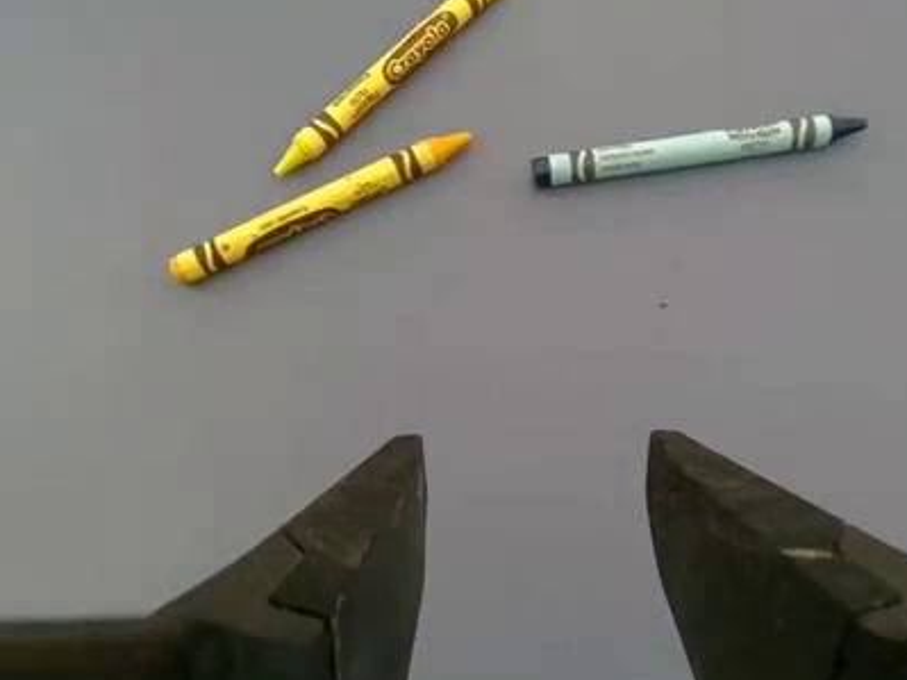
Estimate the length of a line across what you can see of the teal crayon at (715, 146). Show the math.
Real size ≈ 9.2 cm
Endpoints: (532, 173), (865, 125)
Size in the image = sqrt((865 - 532)^2 + (173 - 125)^2) = 336 px
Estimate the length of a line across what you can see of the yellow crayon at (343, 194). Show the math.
Real size ≈ 9.0 cm
Endpoints: (174, 274), (470, 135)
Size in the image = sqrt((470 - 174)^2 + (274 - 135)^2) = 327 px
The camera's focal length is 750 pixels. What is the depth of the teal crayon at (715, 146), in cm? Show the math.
Distance from the camera = focal length * real size / size in the image = 750 * 9.2 / 336 = 20.5 cm
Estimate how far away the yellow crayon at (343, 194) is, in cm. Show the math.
Distance from the camera = focal length * real size / size in the image = 750 * 9.0 / 327 = 20.6 cm
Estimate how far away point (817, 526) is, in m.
0.07
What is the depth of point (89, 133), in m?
0.23
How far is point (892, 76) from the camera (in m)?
0.21
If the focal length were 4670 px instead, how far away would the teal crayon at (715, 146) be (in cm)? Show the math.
Distance from the camera = focal length * real size / size in the image = 4670 * 9.2 / 336 = 127.9 cm
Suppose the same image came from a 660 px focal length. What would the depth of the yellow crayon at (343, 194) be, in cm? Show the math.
Distance from the camera = focal length * real size / size in the image = 660 * 9.0 / 327 = 18.2 cm
